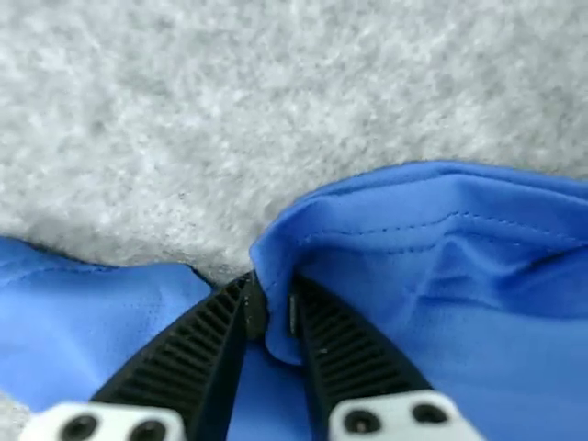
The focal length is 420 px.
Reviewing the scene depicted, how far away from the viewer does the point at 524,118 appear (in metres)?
0.128

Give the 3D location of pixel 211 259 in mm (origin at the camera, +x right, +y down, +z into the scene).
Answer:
(-26, 16, 152)

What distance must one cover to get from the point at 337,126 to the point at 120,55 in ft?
0.219

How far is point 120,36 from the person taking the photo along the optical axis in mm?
119

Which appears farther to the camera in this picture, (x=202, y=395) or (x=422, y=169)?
(x=422, y=169)

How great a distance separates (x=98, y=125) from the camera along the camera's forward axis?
0.131 metres

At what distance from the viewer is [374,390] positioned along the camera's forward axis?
8.3 centimetres

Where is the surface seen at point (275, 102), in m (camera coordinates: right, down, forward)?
(-0.002, -0.034, 0.126)

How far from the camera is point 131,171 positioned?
138 millimetres

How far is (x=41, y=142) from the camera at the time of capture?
0.135m

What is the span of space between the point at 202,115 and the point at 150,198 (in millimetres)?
35

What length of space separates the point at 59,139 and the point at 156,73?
1.56 inches

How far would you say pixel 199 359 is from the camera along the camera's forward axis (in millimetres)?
93

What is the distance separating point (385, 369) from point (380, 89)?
79 mm

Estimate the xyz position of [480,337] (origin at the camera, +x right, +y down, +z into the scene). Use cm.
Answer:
(6.5, 4.0, 13.8)

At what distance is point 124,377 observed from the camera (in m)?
0.086

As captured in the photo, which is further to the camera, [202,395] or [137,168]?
[137,168]

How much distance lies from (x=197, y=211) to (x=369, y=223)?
58mm

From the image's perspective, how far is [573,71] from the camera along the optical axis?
12.2 cm

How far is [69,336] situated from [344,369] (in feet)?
0.296
